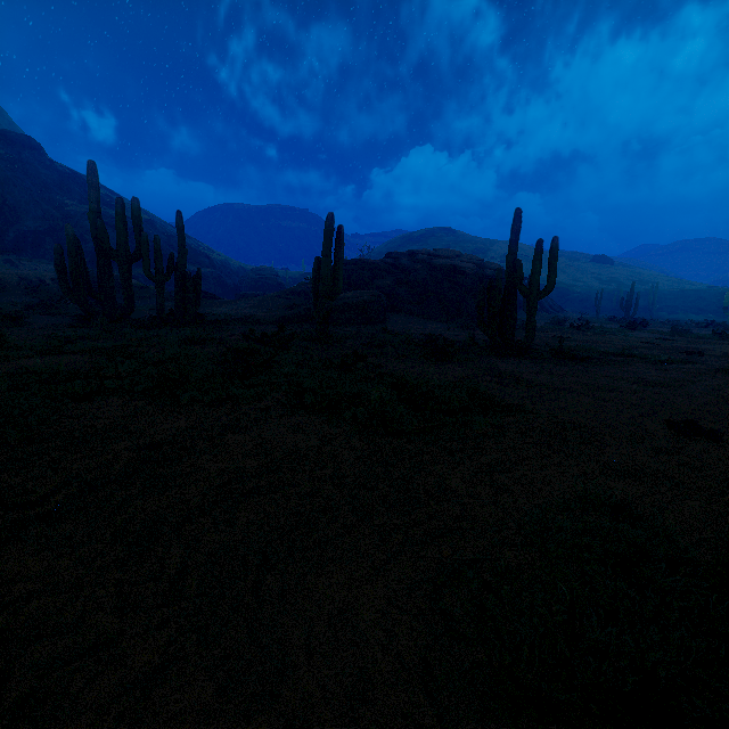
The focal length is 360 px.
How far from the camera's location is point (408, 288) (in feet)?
73.2

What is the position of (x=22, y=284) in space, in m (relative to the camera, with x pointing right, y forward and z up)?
(-20.34, 21.66, 4.77)

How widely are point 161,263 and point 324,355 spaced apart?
319 inches

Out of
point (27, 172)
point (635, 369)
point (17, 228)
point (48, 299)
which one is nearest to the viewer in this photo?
point (635, 369)

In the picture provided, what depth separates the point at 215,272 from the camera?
45.4 m

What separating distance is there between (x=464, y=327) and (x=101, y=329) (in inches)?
566

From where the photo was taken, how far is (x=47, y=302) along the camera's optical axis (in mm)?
16594

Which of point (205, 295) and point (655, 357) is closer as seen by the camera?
point (655, 357)

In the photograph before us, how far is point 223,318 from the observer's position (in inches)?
564

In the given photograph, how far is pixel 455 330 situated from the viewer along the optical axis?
15.7 m

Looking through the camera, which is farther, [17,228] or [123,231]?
[17,228]

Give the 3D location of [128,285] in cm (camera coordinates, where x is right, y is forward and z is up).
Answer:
(-876, 1351, 293)

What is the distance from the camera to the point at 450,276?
21891 millimetres

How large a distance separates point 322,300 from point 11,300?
19548 mm

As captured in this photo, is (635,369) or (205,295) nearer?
(635,369)

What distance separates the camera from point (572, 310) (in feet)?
188

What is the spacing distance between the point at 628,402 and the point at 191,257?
51129 mm

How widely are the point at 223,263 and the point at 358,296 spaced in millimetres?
41944

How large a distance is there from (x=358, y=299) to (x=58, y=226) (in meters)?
37.3

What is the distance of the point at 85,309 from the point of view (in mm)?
13047

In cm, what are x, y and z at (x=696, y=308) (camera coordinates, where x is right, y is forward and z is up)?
(5064, 5559, 860)

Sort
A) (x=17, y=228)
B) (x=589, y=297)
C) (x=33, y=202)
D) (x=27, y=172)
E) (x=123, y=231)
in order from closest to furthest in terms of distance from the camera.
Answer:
(x=123, y=231), (x=17, y=228), (x=33, y=202), (x=27, y=172), (x=589, y=297)

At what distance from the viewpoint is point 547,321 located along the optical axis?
26.8 meters
